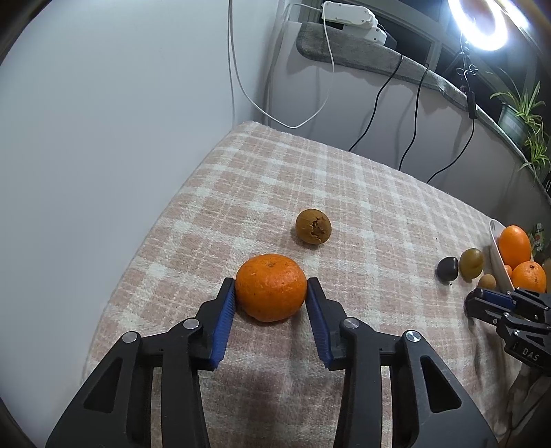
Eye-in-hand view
Prompt: Tell me: pixel (151, 188) or pixel (269, 375), which is nearer the camera?
Response: pixel (269, 375)

Prompt: Pixel (372, 72) — depth?
Response: 304 millimetres

Prompt: Pixel (179, 61) — depth?
Response: 105 millimetres

Prompt: Farther one, pixel (103, 297) or pixel (401, 280)?
Response: pixel (401, 280)

